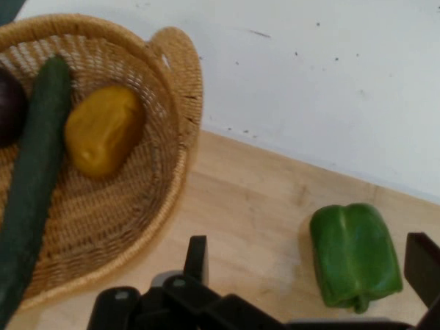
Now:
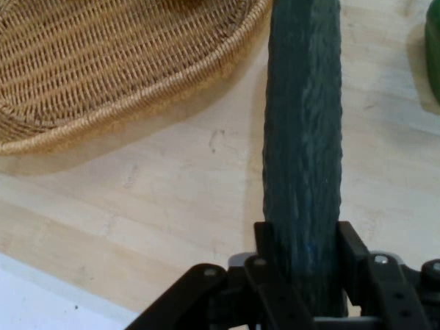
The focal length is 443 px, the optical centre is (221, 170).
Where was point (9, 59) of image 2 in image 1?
out of view
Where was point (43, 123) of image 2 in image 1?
out of view
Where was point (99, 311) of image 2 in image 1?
out of view
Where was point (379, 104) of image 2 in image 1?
[272, 291]
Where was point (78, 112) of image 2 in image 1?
out of view
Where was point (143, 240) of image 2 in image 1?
out of view
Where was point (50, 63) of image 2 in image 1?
out of view
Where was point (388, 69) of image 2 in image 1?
[282, 256]
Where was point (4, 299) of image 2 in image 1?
out of view
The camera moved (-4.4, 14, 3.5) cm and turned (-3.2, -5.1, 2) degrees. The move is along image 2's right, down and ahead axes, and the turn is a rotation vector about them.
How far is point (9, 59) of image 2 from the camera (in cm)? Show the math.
Match in image 1: out of view, so can't triangulate
Depth ≈ 45.0 cm
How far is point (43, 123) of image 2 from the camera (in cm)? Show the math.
Match in image 1: out of view, so can't triangulate
Depth ≈ 42.1 cm
